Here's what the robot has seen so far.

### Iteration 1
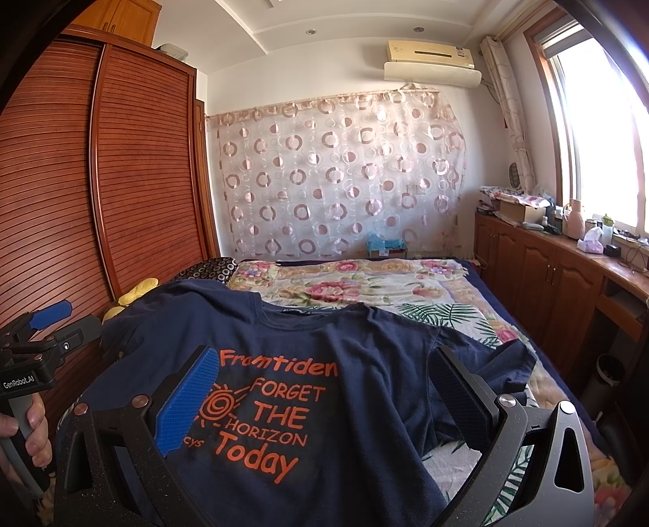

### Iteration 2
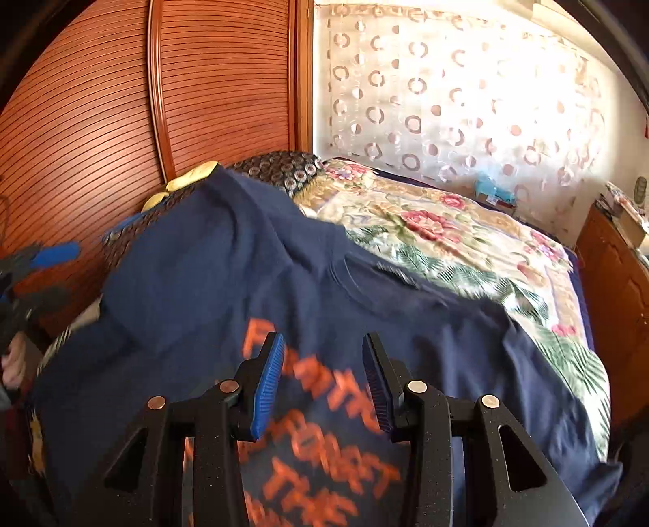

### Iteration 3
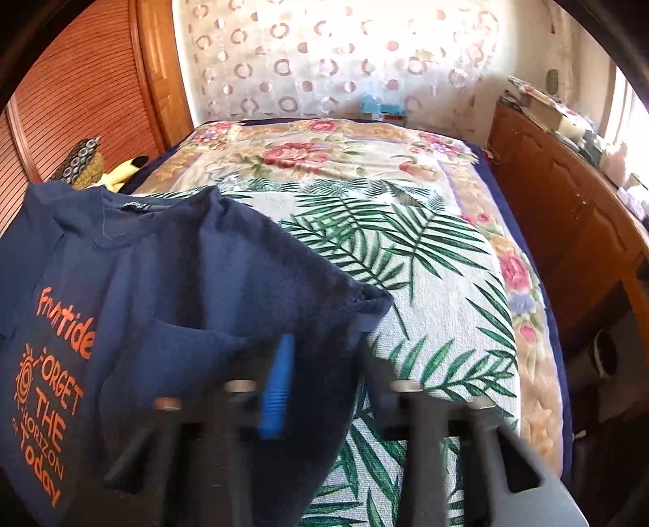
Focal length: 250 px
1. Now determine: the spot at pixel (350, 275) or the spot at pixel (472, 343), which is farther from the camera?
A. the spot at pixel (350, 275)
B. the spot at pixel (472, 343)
A
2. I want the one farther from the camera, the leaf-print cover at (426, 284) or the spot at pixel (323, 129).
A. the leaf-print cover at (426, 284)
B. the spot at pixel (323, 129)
B
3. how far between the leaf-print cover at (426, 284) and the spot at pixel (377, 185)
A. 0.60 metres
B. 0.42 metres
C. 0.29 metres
A
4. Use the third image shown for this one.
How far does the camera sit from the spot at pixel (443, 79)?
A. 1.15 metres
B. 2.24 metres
A
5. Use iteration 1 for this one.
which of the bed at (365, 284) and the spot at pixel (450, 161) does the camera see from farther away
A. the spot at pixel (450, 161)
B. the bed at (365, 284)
A
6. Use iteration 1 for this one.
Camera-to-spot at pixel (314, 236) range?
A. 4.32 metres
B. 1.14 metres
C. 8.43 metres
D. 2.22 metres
D
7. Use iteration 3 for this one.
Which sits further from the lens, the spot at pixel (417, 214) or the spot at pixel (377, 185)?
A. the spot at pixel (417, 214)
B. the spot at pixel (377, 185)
B
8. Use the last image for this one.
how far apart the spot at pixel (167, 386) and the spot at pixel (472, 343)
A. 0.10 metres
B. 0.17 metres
B
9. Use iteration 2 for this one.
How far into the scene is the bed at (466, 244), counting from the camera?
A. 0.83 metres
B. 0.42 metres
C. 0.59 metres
A
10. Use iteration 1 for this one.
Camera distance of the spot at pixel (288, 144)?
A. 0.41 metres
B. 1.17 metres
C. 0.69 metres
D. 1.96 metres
D
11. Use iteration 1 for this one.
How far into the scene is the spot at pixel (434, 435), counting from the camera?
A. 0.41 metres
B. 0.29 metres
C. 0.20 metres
C
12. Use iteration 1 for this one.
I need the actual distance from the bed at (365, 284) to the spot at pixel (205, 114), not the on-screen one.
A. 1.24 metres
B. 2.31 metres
B
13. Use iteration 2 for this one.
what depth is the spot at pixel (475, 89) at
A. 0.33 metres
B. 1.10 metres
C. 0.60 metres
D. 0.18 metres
B
